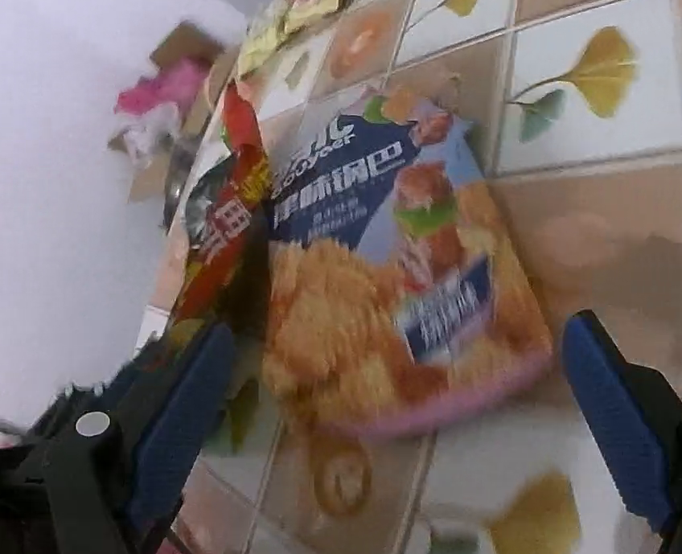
larger camera distance the spot at pixel (71, 54) or the orange bag near (392, 300)	spot at pixel (71, 54)
distant one of the spot at pixel (129, 185), the spot at pixel (192, 100)	spot at pixel (129, 185)
farther object (the spot at pixel (435, 248) | the spot at pixel (114, 76))	spot at pixel (114, 76)
depth reading for the spot at pixel (585, 332) (feet)	0.3
the spot at pixel (34, 193) depth from viewpoint (feet)	4.4
